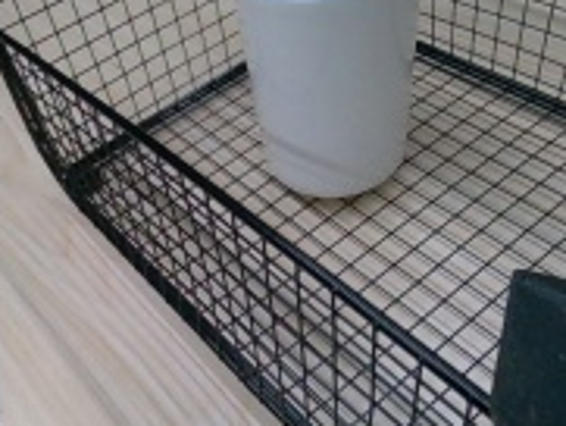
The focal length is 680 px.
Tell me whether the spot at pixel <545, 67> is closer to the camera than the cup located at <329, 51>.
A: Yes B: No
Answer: B: No
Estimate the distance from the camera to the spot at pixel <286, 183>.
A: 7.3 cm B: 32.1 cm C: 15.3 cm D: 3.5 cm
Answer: B: 32.1 cm
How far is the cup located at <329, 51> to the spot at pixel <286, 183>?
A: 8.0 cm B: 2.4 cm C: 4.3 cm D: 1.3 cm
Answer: A: 8.0 cm
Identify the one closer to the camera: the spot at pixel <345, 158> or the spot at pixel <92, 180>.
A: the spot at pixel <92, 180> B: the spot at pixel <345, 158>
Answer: B: the spot at pixel <345, 158>
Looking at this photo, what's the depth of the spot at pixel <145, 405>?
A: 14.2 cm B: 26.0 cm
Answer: B: 26.0 cm
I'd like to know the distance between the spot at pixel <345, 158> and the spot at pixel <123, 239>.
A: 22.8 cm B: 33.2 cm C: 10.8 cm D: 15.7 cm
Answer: C: 10.8 cm
